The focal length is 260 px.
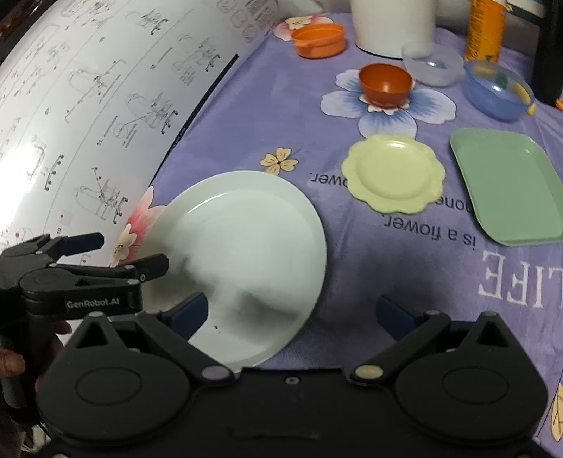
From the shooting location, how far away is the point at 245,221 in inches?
9.26

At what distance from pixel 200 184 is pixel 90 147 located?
19.8 cm

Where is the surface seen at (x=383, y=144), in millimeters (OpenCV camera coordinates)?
(94, -91, 246)

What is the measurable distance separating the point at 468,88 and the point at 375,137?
0.555 ft

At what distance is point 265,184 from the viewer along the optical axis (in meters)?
0.24

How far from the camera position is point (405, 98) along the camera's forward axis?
0.845 feet

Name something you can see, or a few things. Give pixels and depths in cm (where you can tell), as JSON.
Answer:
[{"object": "big white plate", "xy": [243, 246], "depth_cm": 22.6}, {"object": "clear bowl", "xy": [432, 63]}, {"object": "orange lidded container", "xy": [318, 38]}, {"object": "scalloped yellow plate", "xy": [392, 174], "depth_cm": 22.8}, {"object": "blue bowl", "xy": [497, 90]}, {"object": "orange bowl", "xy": [385, 84], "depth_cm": 27.7}]

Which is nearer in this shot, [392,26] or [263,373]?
[263,373]

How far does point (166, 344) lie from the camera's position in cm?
6.3

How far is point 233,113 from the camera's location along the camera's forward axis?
0.33m

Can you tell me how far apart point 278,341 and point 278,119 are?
0.846ft

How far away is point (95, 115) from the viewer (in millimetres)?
264

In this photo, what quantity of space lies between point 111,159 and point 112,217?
8.4 centimetres

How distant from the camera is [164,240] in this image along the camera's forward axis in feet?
0.81

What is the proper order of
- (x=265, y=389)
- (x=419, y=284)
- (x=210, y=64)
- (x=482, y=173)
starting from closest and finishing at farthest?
(x=265, y=389)
(x=419, y=284)
(x=482, y=173)
(x=210, y=64)

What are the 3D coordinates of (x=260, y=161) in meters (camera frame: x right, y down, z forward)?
(-0.034, -0.079, 0.281)

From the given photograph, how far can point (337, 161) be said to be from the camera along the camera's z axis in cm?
25.5

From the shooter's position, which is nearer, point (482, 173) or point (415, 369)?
point (415, 369)
